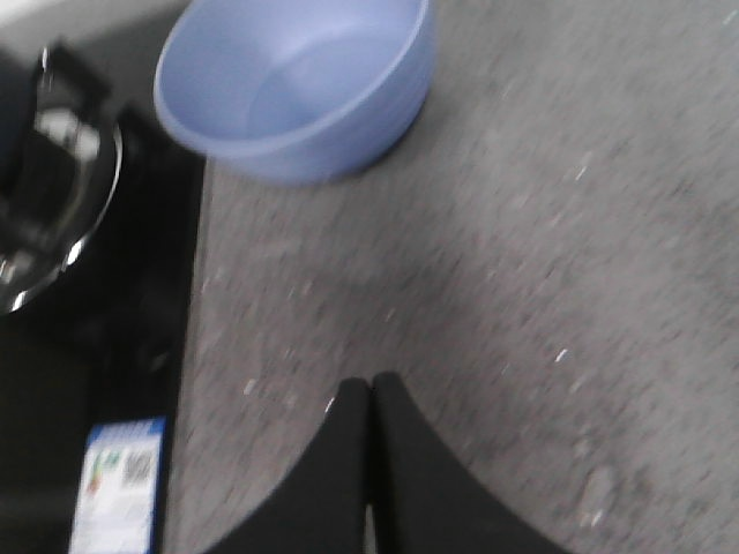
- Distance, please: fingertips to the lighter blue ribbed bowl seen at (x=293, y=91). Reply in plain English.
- The gap from the gripper tips to the lighter blue ribbed bowl seen at (x=293, y=91) is around 10.7 inches.
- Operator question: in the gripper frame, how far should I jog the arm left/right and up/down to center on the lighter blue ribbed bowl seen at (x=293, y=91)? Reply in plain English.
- The alignment correction needed for the lighter blue ribbed bowl seen at (x=293, y=91) in the gripper's frame is 1.8 inches left and 1.9 inches up.
